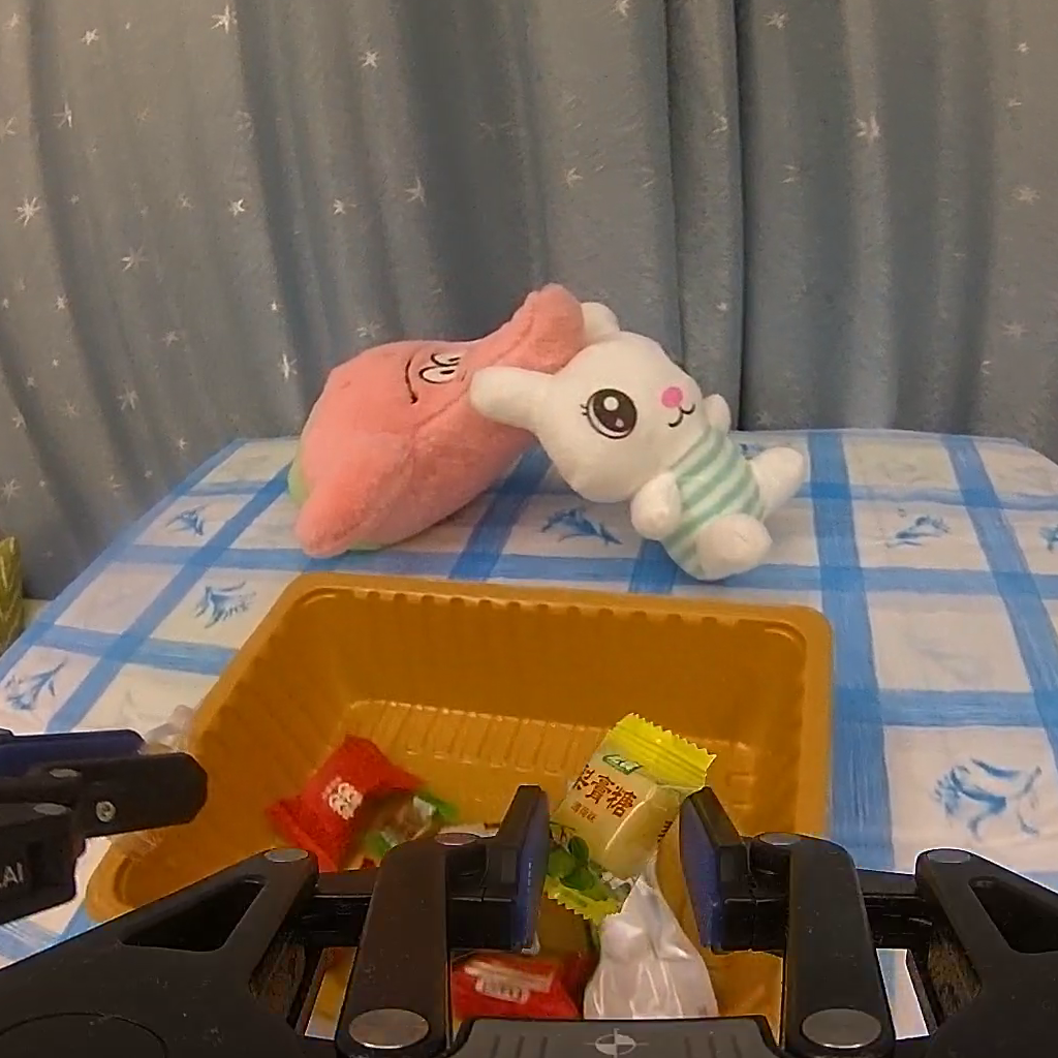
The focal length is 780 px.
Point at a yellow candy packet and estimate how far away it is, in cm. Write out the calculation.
Pixel: (618, 808)
Endpoints: (557, 901), (672, 734)
Size in pixels = sqrt((672 - 557)**2 + (901 - 734)**2) = 203 px
True size ~ 3.8 cm
Depth = focal length * true size / size in pixels = 780 * 3.8 / 203 = 14.6 cm
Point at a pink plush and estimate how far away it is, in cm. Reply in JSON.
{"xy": [395, 454], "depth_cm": 45.2}
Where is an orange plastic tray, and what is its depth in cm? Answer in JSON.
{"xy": [487, 687], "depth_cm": 37.8}
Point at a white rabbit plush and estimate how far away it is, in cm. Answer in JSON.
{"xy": [624, 421], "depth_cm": 40.8}
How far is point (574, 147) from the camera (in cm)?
50.5
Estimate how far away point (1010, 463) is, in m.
0.561
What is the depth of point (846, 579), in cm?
45.8
